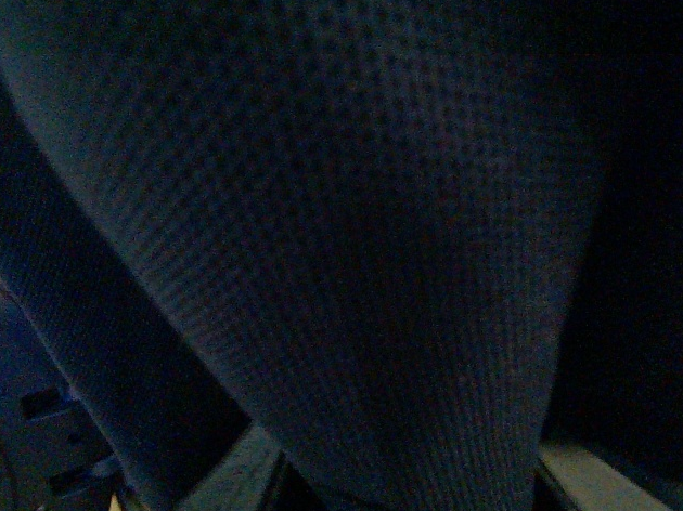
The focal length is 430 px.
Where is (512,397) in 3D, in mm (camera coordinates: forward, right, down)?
(61, 25, 21)

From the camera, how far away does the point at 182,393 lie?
87 mm

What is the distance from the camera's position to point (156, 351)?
3.35 inches

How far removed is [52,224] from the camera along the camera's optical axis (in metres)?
0.076

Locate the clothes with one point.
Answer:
(343, 236)

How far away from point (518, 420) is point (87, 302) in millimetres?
78

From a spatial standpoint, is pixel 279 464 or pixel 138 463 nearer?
pixel 279 464

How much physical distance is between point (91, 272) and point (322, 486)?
5.7cm

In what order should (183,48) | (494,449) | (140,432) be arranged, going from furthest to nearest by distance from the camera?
(140,432) > (494,449) > (183,48)

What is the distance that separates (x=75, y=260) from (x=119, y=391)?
28 millimetres

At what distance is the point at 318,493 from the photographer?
65mm

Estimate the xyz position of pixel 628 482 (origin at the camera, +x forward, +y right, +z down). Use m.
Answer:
(0.062, 0.042, 0.033)

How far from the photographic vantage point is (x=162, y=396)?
0.088 m

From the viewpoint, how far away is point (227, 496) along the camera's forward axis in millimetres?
58

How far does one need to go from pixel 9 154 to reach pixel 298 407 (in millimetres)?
64

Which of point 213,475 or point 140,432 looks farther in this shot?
point 140,432

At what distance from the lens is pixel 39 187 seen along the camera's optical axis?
75 mm

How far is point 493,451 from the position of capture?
62mm
